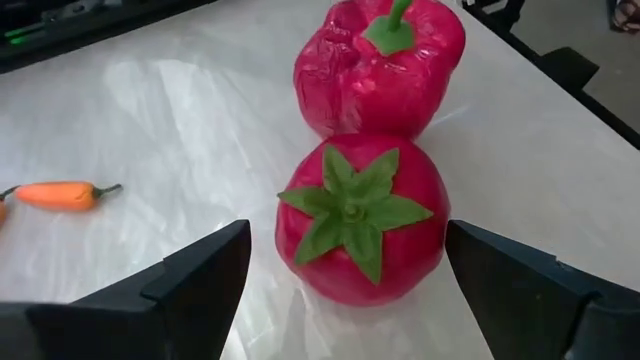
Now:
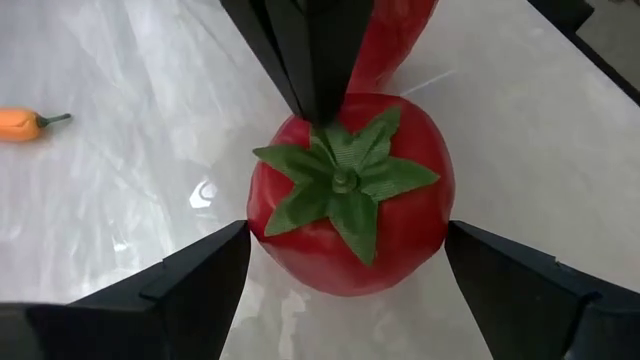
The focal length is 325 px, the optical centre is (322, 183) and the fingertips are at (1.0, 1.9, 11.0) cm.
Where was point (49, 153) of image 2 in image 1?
[102, 221]
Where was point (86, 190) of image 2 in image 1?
[132, 253]
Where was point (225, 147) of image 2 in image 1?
[257, 210]
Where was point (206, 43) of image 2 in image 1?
[240, 114]
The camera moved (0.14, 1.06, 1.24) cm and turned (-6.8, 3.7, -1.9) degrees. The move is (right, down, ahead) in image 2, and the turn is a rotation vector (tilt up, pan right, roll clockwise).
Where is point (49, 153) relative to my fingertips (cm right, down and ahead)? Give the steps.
In image 1: (102, 221)
Lens distortion: small
With the camera's turn undone = (102, 221) rotated by (6.8, -3.7, 1.9) degrees = (71, 175)
Shift in x = 71 - 49 = 22 px
Pixels from centre = 71 - 322 = -251 px
Depth = (focal length × move right - pixels from centre × move ahead) / shift = (325 × 0.14 - (-251) × 1.24) / 22 = (45.5 - (-311.24)) / 22 = 356.74 / 22 = 16.2 cm
Right of the camera ≈ -13.8 cm
Down from the camera ≈ -1.5 cm
From the fingertips = (right, down, depth) - fingertips = (-13.8, -1.5, 16.2) - (1.0, 1.9, 11.0) = (-14.8, -3.4, 5.2) cm
Between the fingers? no
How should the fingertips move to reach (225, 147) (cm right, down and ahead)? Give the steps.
In image 1: (257, 210)
Lens distortion: small
With the camera's turn undone = (257, 210) rotated by (6.8, -3.7, 1.9) degrees = (235, 169)
Shift in y = 169 - 147 = 22 px
Pixels from centre = 169 - 183 = -14 px
Depth = (focal length × move down - pixels from centre × move ahead) / shift = (325 × 1.06 - (-14) × 1.24) / 22 = (344.5 - (-17.36)) / 22 = 361.86 / 22 = 16.4 cm
Right of the camera = (x - centre x) × depth / focal length = (225 - 322) × 16.4 / 325 = -4.9 cm
Down from the camera = (y - centre y) × depth / focal length = (147 - 183) × 16.4 / 325 = -1.8 cm
From the fingertips = (right, down, depth) - fingertips = (-4.9, -1.8, 16.4) - (1.0, 1.9, 11.0) = (-5.9, -3.7, 5.4) cm
Between the fingers? no
